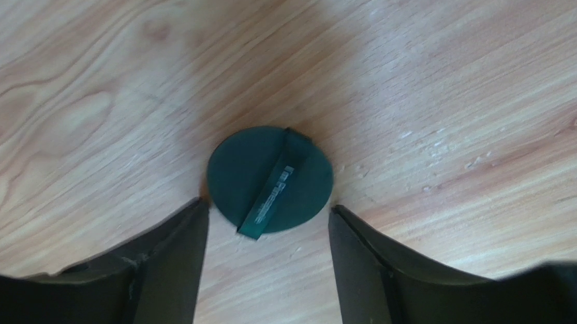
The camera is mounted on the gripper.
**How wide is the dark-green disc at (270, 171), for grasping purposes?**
Somewhere near 50mm.

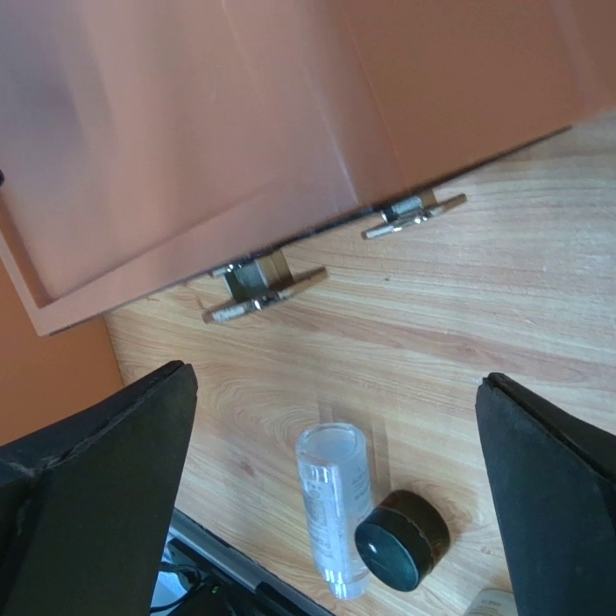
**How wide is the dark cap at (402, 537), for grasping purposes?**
Somewhere near 52mm.

